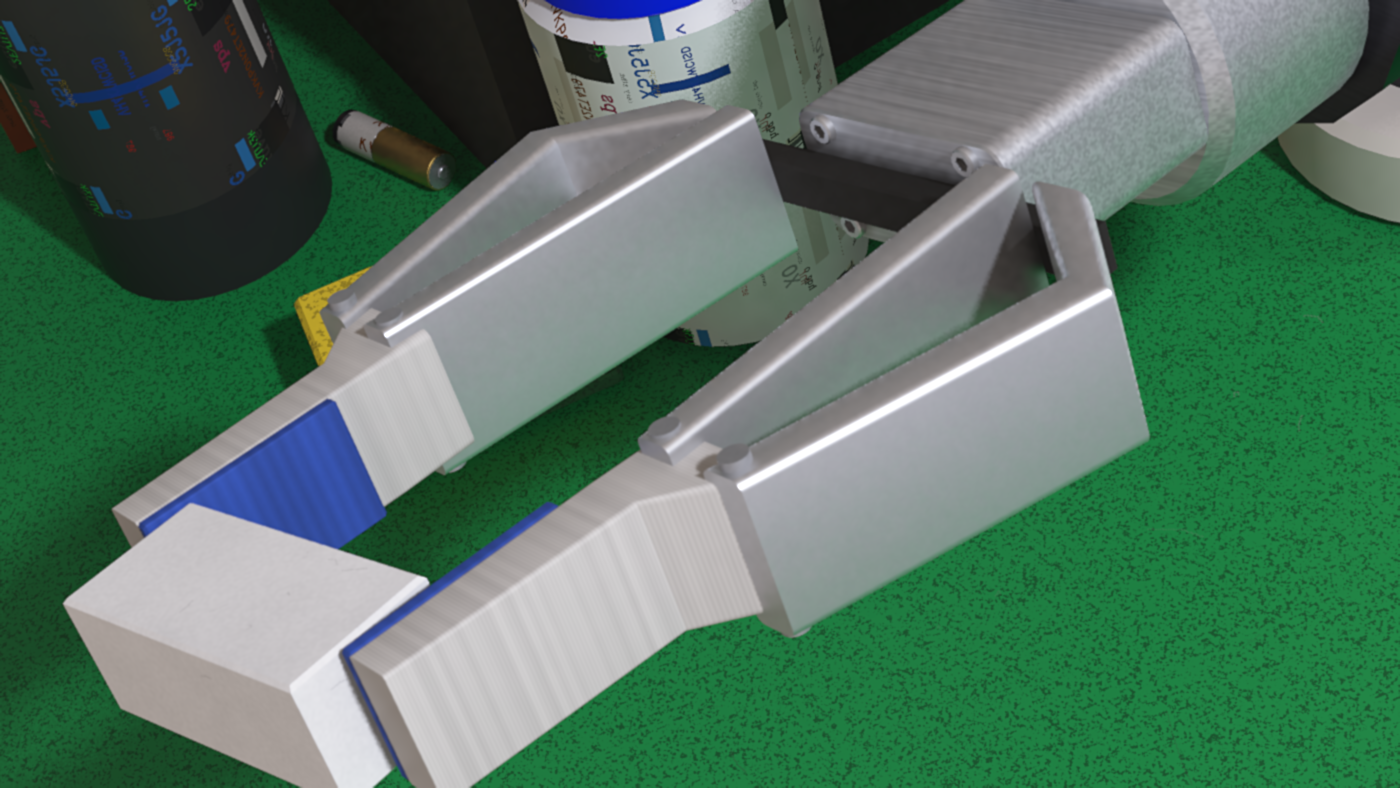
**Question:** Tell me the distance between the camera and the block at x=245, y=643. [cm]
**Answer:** 32.5 cm

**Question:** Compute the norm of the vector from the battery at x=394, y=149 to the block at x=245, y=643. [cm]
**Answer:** 55.9 cm

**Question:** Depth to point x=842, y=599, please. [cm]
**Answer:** 32.9 cm

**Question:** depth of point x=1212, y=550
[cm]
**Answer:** 69.5 cm

